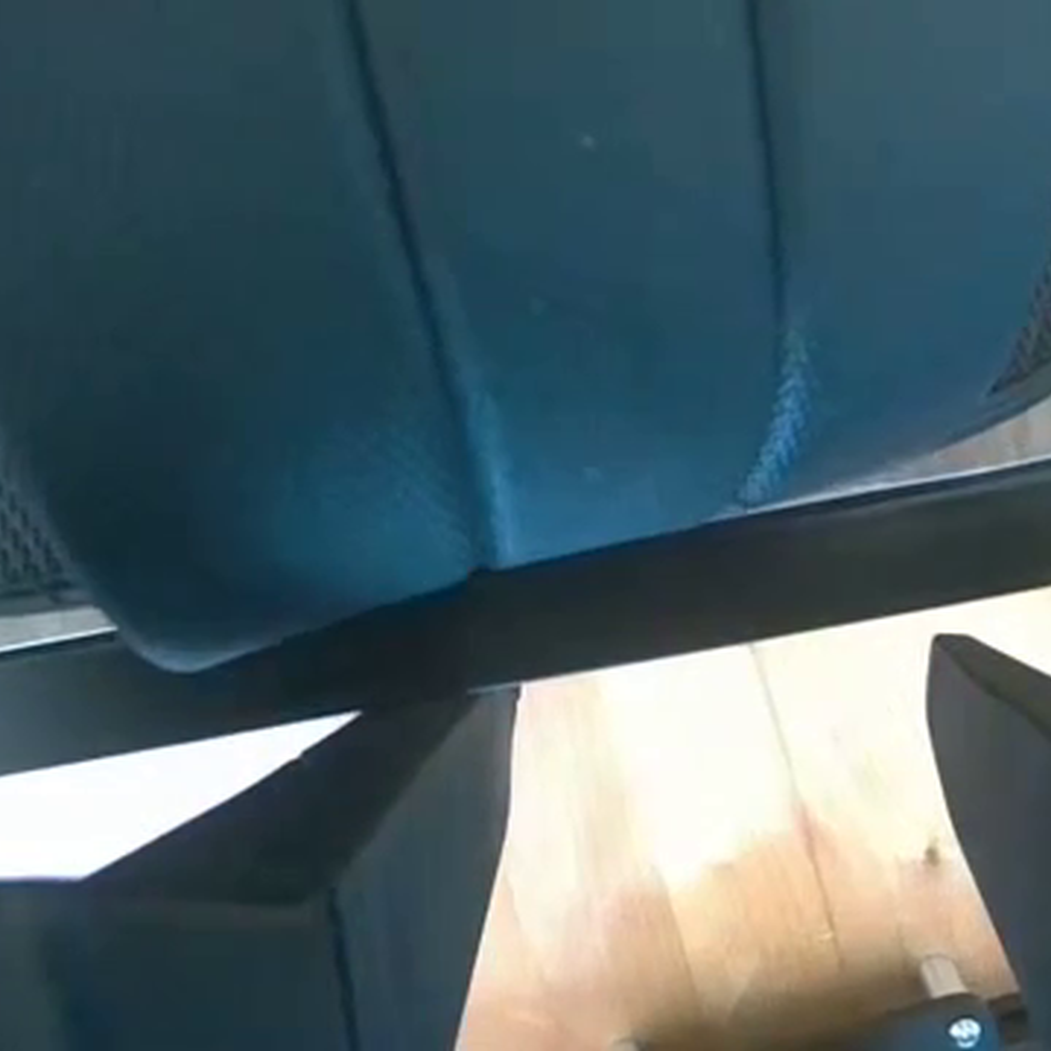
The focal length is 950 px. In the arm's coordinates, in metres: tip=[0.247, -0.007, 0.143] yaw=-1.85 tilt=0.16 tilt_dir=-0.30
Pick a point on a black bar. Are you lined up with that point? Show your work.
Black bar: pixel (891, 541)
Spot straight below the gripper: (688, 477)
Error right in the picture: about 0.013 m
Error up in the picture: about 0.020 m (measured in the arm's xy plane; from this camera angle, the point appears below the landing spot)
Picture right, in the arm's axes = (cos(yaw), sin(yaw)) = (cos(-1.85), sin(-1.85)) = (-0.276, -0.961)
Picture up, in the arm's axes = (-sin(yaw), cos(yaw)) = (0.961, -0.276)
Move = error right * picture right + error up * picture up = 0.013 * (-0.276, -0.961) + 0.020 * (0.961, -0.276) = (0.016, -0.018) m
Target = tip + move = (0.247, -0.007) + (0.016, -0.018) = (0.263, -0.025) m
Length of the move = sqrt(0.016^2 + (-0.018)^2) = 0.024 m
Lined up (within 0.02 m)? 0.024 >= 0.02, so no
